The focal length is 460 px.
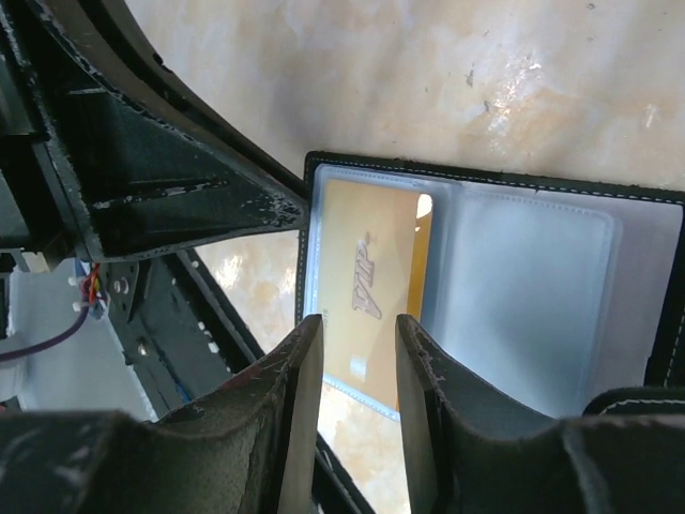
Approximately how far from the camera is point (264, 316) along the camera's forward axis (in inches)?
10.25

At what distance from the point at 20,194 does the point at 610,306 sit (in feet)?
0.610

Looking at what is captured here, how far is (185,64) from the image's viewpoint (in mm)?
293

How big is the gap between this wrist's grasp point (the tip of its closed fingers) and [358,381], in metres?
0.056

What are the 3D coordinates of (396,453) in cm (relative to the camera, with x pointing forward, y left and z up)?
(19.7, -2.3, -8.5)

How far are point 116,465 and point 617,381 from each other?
12.8 cm

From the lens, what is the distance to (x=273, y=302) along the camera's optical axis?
252mm

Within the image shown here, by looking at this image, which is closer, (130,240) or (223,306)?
(130,240)

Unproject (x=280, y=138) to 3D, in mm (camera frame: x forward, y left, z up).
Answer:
(232, 30, 58)

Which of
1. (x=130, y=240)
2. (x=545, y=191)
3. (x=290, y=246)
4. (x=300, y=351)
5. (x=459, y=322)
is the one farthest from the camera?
(x=290, y=246)

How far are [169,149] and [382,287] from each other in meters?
0.093

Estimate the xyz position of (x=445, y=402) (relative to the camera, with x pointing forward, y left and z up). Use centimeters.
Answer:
(7.9, -1.8, -2.5)

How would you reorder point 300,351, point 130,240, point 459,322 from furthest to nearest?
point 130,240 > point 459,322 > point 300,351

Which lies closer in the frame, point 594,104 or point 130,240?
point 594,104

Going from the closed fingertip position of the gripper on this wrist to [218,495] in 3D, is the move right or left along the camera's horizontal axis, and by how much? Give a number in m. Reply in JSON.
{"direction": "left", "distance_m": 0.020}

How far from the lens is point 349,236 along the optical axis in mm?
189

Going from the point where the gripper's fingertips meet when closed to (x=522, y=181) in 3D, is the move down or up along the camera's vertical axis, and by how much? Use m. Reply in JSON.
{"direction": "up", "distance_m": 0.045}

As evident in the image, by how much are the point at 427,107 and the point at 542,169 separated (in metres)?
0.050

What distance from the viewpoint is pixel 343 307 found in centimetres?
19.7

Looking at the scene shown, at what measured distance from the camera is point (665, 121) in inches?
4.51

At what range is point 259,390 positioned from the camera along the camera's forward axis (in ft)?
0.283

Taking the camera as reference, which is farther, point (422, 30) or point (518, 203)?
point (422, 30)

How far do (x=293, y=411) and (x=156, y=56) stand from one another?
0.520 feet

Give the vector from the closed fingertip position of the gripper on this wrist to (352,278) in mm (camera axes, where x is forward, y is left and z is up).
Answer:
(42, 1, 13)

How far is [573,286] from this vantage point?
12.8 centimetres

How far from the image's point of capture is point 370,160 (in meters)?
0.188

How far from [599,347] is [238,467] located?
10.9 centimetres
